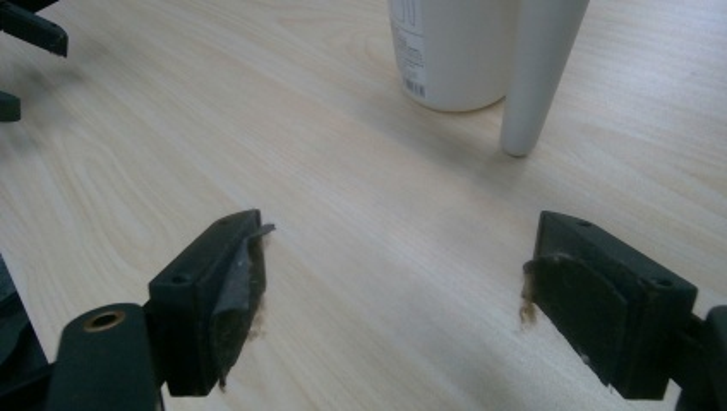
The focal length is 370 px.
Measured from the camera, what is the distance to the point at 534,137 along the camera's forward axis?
17.3 centimetres

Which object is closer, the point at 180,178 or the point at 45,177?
the point at 180,178

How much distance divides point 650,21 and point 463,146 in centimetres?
14.7

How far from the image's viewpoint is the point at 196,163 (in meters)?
0.22

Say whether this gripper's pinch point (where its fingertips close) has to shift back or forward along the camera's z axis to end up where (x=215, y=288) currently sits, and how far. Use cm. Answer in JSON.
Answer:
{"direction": "back", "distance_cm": 4.2}

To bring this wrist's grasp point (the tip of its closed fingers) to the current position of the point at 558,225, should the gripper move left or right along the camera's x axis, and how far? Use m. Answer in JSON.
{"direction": "right", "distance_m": 0.037}

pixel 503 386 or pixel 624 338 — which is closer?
pixel 624 338

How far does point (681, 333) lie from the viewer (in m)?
0.06

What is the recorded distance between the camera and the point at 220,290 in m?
0.07

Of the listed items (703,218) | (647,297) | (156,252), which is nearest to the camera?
(647,297)

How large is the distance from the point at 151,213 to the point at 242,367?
107 millimetres

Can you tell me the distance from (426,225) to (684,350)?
0.377 feet

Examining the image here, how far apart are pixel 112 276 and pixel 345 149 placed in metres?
0.14

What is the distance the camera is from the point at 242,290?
7.8 centimetres

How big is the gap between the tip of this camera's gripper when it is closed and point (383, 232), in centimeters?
6.3

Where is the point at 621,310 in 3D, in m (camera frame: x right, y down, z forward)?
(0.047, 0.019, 0.067)

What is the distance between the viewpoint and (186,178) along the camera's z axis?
217mm

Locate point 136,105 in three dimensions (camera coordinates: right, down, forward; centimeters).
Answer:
(-16.3, -7.2, 26.7)

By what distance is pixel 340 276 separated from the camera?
167 mm

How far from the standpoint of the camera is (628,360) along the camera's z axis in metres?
0.07

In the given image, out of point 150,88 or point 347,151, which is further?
point 150,88

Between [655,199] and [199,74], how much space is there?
289 millimetres

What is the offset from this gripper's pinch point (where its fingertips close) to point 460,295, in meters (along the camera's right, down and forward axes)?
(0.031, 0.031, 0.041)

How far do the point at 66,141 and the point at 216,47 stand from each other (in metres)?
0.13

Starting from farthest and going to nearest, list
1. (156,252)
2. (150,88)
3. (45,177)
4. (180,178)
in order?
(150,88), (45,177), (180,178), (156,252)

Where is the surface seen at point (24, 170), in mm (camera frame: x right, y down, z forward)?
(-226, -23, 247)

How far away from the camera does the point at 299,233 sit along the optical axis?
183 millimetres
